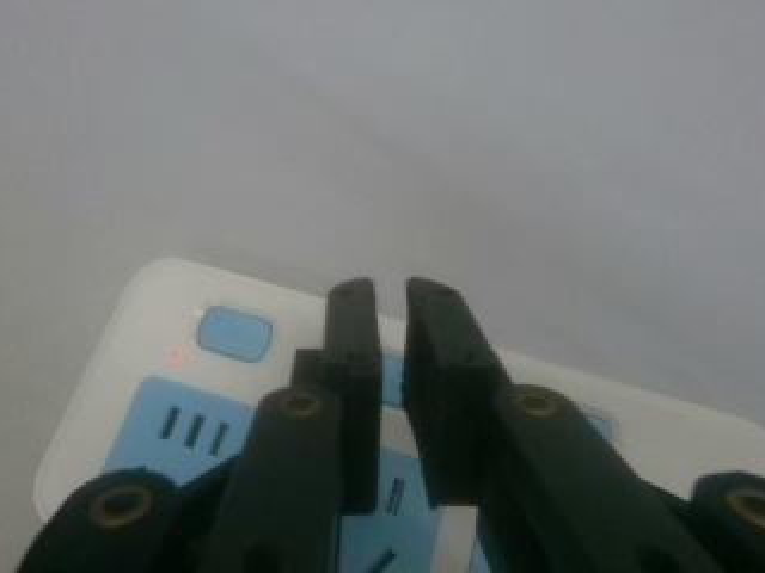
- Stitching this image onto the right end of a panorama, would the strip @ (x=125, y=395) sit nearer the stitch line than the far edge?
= yes
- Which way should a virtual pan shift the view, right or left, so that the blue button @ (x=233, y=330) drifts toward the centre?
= left
